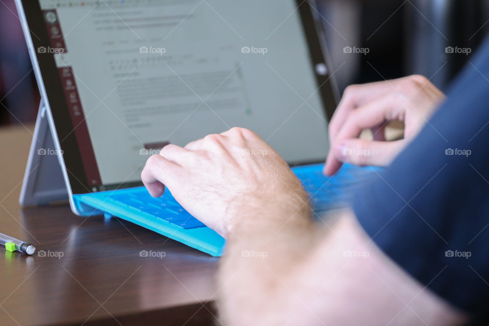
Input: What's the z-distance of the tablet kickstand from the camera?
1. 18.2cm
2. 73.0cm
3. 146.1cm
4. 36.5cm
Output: 2.
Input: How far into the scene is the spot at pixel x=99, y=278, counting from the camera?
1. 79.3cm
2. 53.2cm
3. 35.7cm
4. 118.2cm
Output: 2.
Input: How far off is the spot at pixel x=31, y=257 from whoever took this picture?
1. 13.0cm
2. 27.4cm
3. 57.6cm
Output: 3.
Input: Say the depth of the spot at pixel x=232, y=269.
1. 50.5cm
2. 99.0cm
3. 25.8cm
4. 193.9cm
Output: 1.
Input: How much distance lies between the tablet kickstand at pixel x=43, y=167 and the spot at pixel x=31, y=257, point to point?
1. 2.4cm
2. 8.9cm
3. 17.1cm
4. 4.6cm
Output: 3.
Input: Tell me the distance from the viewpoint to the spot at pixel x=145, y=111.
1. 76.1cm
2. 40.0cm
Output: 1.
